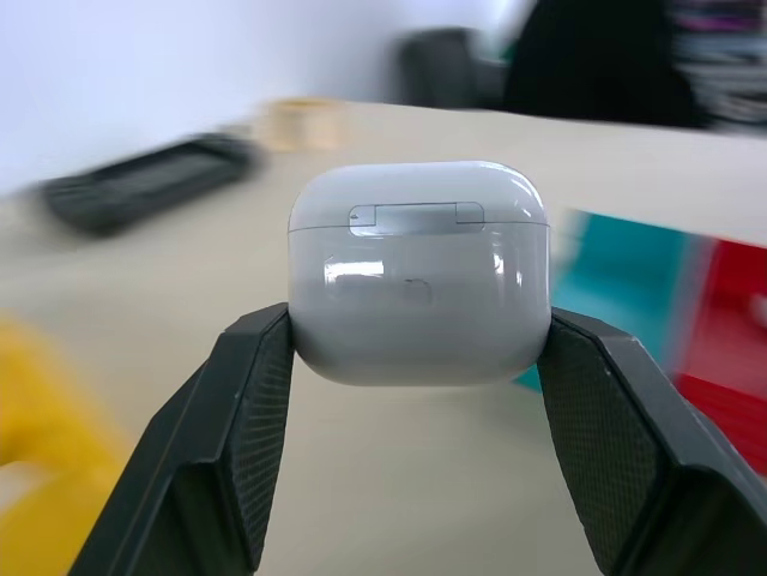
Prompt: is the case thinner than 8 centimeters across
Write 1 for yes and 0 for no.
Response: 1

